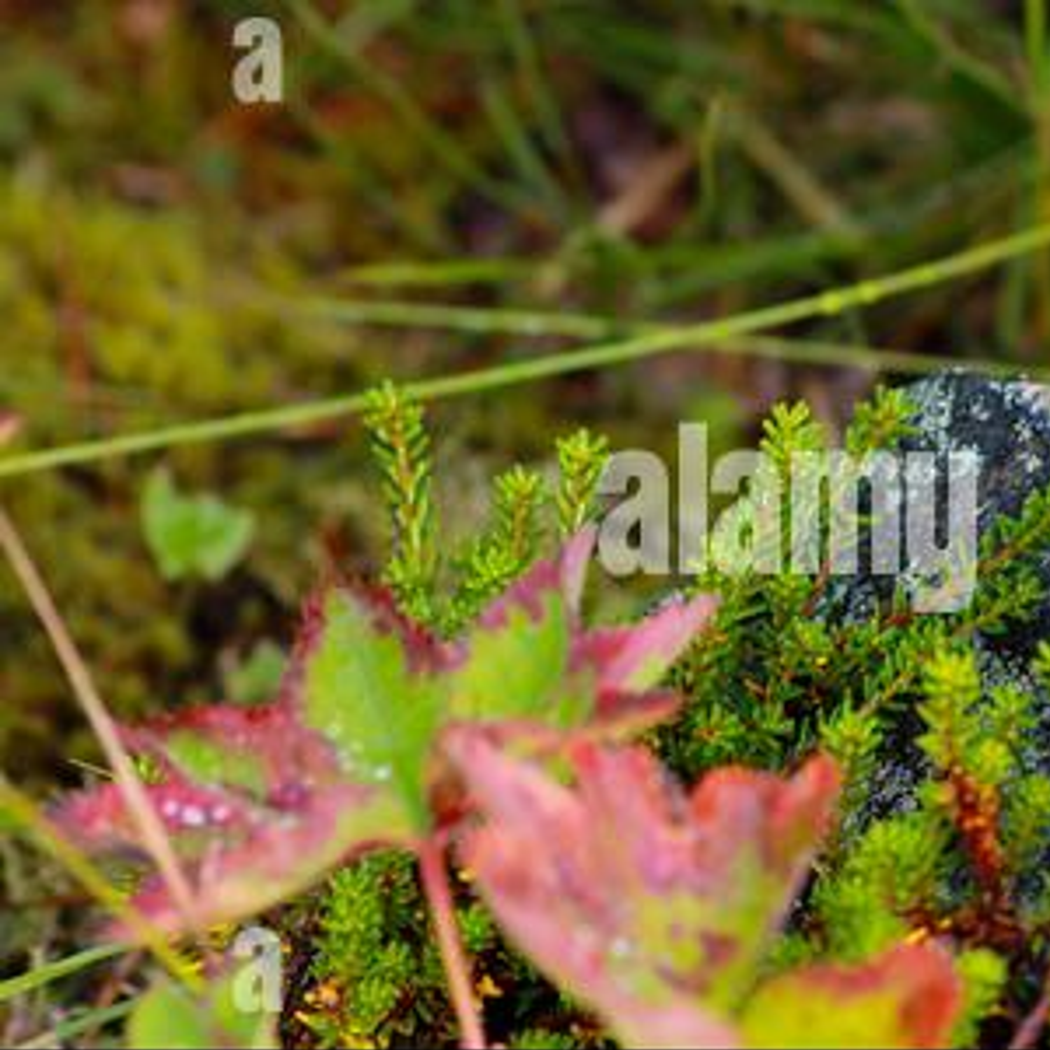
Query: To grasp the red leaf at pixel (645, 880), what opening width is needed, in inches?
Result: Around 1.4 in across.
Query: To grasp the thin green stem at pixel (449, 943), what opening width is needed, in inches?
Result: Around 0.1 in across.
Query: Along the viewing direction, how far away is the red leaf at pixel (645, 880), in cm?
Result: I'd say 32.4 cm.
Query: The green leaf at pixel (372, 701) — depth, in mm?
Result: Estimated at 351 mm.
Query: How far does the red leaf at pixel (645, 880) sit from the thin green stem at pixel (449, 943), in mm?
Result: The distance is about 30 mm.
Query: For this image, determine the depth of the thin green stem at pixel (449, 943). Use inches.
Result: Estimated at 13.4 in.
